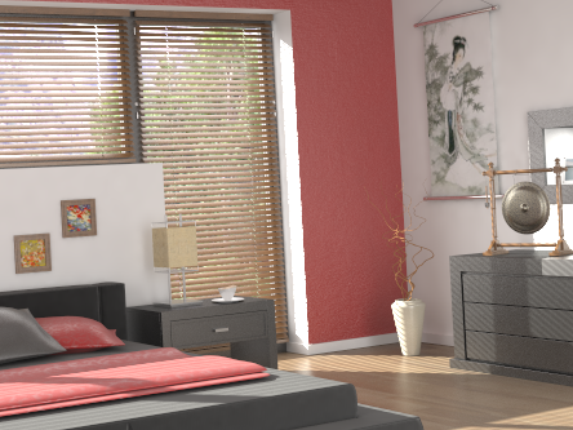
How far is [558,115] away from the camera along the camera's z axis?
637 cm

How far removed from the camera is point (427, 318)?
290 inches

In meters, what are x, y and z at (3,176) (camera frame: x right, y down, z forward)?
(-1.47, -0.20, 5.81)

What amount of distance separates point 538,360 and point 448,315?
4.47 ft

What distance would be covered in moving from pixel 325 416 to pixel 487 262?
2.24 meters

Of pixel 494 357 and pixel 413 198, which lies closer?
pixel 494 357

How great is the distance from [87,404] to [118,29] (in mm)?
3088

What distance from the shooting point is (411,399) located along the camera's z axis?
5488mm

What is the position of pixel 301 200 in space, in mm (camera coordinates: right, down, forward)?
(86, -87, 7019)

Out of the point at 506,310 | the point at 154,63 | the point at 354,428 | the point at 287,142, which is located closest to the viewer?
the point at 354,428

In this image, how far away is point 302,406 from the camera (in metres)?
4.06

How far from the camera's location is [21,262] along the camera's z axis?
587 centimetres

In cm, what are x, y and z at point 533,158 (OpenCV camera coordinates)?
(136, -32, 653)

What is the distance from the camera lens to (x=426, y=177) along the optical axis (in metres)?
7.28

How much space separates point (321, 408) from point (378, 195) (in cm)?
339

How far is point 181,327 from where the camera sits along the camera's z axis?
5916 mm

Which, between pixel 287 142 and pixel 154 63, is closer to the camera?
pixel 154 63

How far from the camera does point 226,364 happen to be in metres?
4.41

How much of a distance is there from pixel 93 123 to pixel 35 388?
2.66m

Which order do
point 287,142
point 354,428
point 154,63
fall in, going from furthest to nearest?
point 287,142 > point 154,63 > point 354,428

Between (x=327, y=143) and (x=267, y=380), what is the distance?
3018mm

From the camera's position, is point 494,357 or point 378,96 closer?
point 494,357

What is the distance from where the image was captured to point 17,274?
19.2 ft
